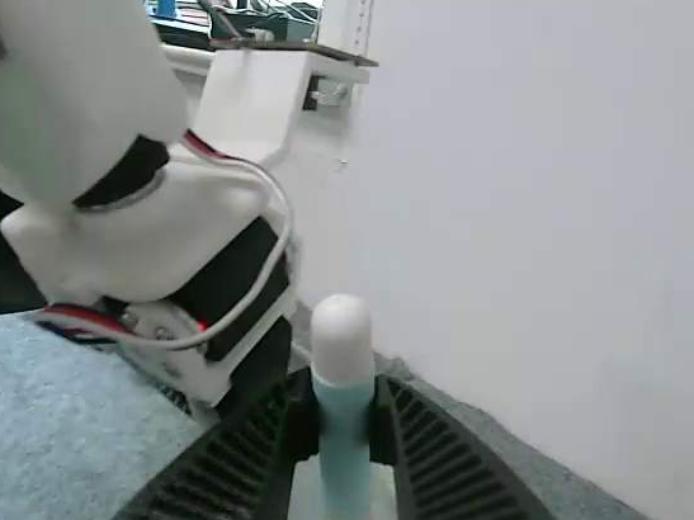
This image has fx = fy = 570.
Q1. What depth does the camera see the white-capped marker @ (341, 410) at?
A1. That's 4.8 inches.

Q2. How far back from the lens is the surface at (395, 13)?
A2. It's about 21.4 inches away.

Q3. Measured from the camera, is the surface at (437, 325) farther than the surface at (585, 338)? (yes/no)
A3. yes

